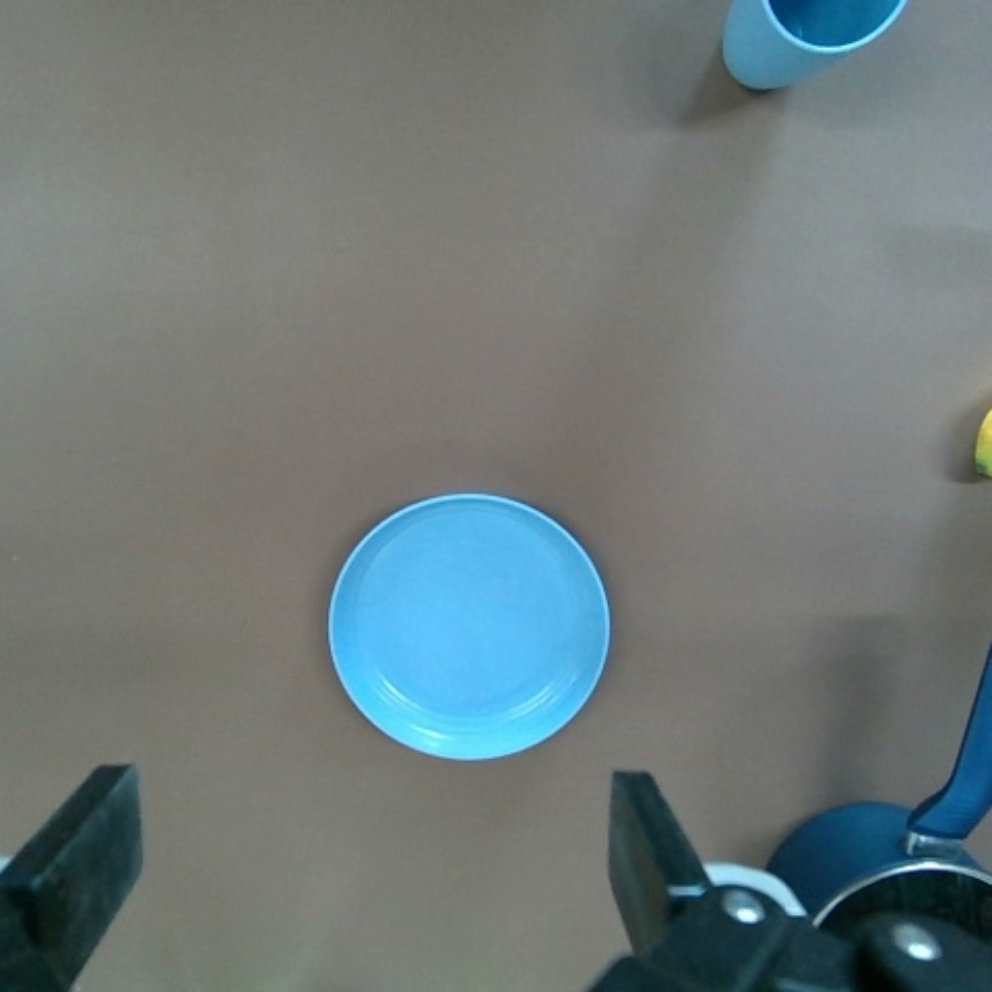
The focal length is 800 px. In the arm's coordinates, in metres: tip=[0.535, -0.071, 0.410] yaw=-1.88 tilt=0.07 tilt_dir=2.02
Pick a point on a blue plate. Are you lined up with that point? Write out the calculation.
Blue plate: at (468, 610)
Going straight down, the gripper lands at: (443, 488)
Offset right in the image ≈ 0.016 m
Offset up in the image ≈ -0.090 m
Image right, in the arm's axes = (cos(yaw), sin(yaw)) = (cos(-1.88), sin(-1.88)) = (-0.304, -0.953)
Image up, in the arm's axes = (-sin(yaw), cos(yaw)) = (0.953, -0.304)
Move = offset right × image right + offset up × image up = 0.016 × (-0.304, -0.953) + (-0.090) × (0.953, -0.304) = (-0.091, 0.012) m
Goal = tip + move = (0.535, -0.071) + (-0.091, 0.012) = (0.444, -0.059) m
Length of the move = √((-0.091)² + 0.012²) = 0.092 m
Lined up (within 0.02 m)? 0.092 ≥ 0.02, so no
